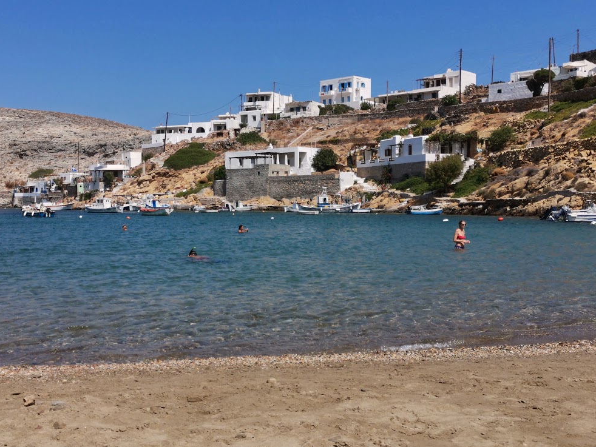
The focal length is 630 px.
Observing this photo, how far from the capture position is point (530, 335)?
1155 cm

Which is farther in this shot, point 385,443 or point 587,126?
point 587,126

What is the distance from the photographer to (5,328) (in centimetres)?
1158

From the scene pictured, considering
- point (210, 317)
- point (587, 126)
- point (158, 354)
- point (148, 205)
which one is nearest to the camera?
point (158, 354)

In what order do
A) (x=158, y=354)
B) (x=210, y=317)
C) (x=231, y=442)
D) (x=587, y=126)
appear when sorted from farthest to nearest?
(x=587, y=126) > (x=210, y=317) > (x=158, y=354) > (x=231, y=442)

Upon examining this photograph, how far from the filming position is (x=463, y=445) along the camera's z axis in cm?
561

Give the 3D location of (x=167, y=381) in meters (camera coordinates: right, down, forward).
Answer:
(-1.69, 2.04, 8.00)

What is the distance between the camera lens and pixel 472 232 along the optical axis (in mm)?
37347

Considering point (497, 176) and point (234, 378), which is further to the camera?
point (497, 176)

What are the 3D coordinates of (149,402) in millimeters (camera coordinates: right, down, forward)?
(-1666, 2001, 6920)

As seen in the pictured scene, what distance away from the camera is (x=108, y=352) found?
993cm

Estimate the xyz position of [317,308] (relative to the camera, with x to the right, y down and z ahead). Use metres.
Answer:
(0.42, 1.87, 13.96)

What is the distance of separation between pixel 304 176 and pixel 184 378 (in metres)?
64.9

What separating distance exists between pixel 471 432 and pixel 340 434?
1198 mm

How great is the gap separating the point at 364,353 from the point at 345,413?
3.58 meters

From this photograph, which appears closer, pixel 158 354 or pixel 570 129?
pixel 158 354

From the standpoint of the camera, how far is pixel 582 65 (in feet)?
251

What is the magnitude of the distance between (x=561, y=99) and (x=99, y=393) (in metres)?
69.2

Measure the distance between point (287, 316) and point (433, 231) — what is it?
27445 mm

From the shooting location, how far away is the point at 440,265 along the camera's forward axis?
858 inches

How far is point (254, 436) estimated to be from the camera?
5793 millimetres

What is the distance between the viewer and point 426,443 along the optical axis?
5650mm

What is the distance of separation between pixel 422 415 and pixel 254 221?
1864 inches
